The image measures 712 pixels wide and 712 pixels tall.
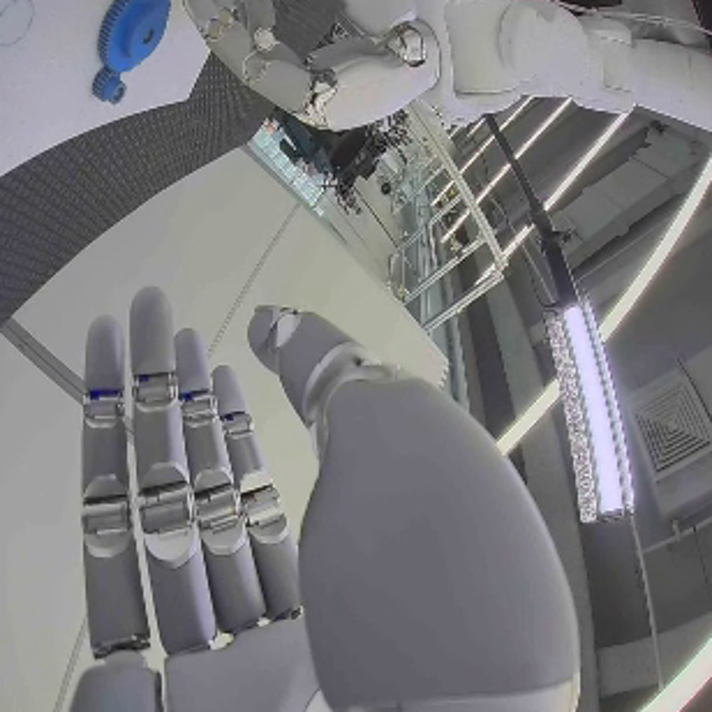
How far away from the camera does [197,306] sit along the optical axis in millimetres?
992

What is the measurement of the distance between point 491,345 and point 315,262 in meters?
2.527

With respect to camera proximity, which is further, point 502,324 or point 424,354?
point 502,324

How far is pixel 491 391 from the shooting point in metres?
3.008

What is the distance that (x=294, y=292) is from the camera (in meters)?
1.199

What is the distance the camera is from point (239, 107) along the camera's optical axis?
17.07 inches

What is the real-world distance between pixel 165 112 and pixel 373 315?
1.163m

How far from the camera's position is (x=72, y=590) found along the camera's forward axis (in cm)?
56.6

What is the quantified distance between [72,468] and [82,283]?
1.558 ft

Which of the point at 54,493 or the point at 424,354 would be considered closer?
the point at 54,493

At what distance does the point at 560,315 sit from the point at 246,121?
0.740 meters

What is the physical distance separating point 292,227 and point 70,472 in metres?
1.069

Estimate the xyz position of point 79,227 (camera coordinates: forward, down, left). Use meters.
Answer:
(0.231, -0.120, 0.271)

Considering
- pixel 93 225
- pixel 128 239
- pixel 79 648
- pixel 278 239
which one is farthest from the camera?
pixel 278 239

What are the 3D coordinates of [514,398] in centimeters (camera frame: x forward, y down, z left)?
(278.7, 28.1, -152.8)

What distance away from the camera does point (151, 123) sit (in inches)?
9.84

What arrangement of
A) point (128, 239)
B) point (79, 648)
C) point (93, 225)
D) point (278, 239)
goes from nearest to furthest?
point (93, 225) < point (79, 648) < point (128, 239) < point (278, 239)

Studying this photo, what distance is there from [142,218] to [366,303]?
931mm

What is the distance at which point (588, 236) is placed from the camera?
96.81 inches

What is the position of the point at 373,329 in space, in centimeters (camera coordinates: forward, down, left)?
(137.9, -9.4, -7.7)

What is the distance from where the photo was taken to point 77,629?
0.518 meters

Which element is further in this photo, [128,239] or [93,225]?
[128,239]

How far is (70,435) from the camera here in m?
0.674
